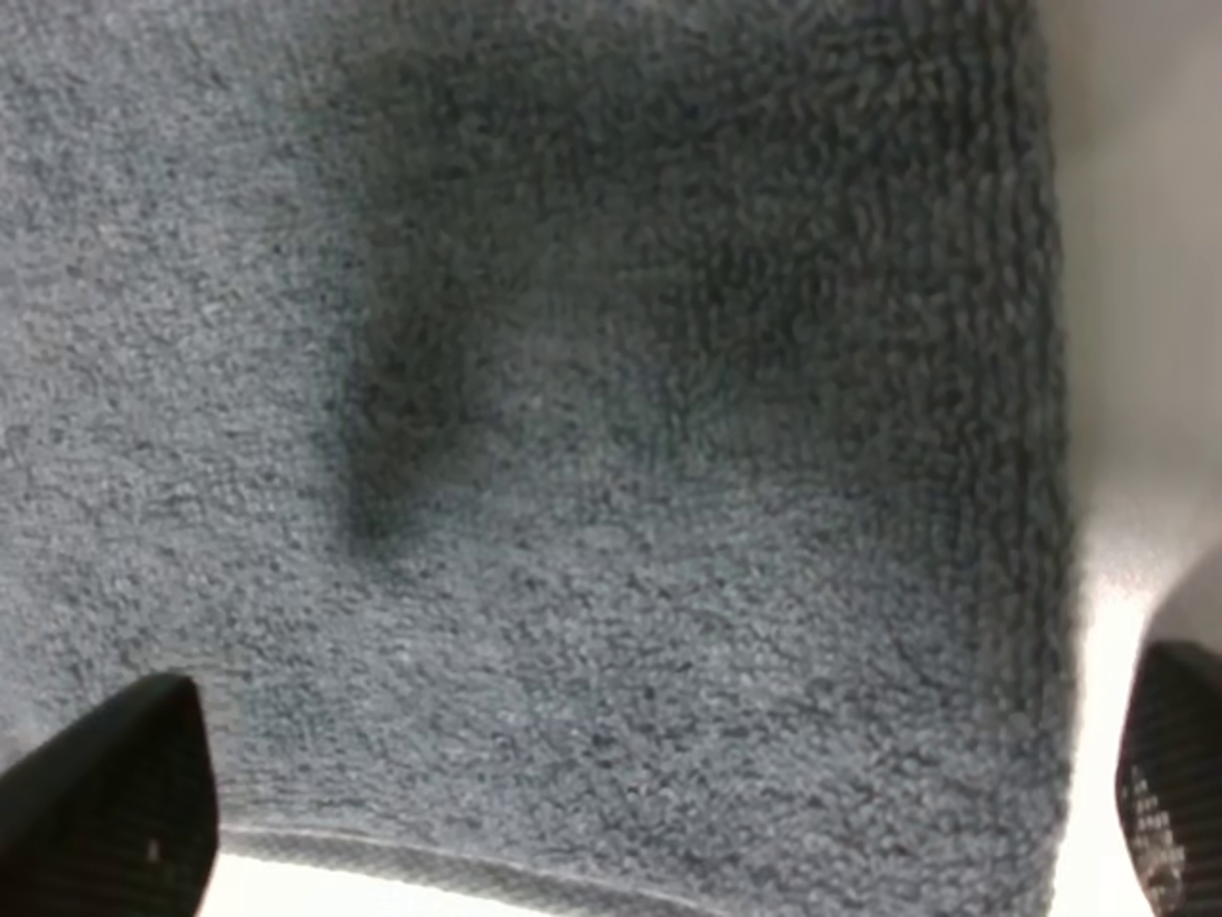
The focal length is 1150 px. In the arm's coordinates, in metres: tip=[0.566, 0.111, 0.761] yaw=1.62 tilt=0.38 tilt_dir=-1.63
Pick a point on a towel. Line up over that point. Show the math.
Towel: pixel (575, 480)
Spot straight below the gripper: (694, 683)
Gap right in the image: about -0.016 m
Gap up in the image: about 0.023 m
Image right, in the arm's axes = (cos(yaw), sin(yaw)) = (cos(1.62), sin(1.62)) = (-0.049, 0.999)
Image up, in the arm's axes = (-sin(yaw), cos(yaw)) = (-0.999, -0.049)
Move = gap right * image right + gap up * image up = -0.016 * (-0.049, 0.999) + 0.023 * (-0.999, -0.049) = (-0.022, -0.017) m
Goal = tip + move = (0.566, 0.111) + (-0.022, -0.017) = (0.544, 0.094) m
Length of the move = sqrt((-0.022)^2 + (-0.017)^2) = 0.028 m
Already lined up (within 0.02 m)? 0.028 >= 0.02, so no
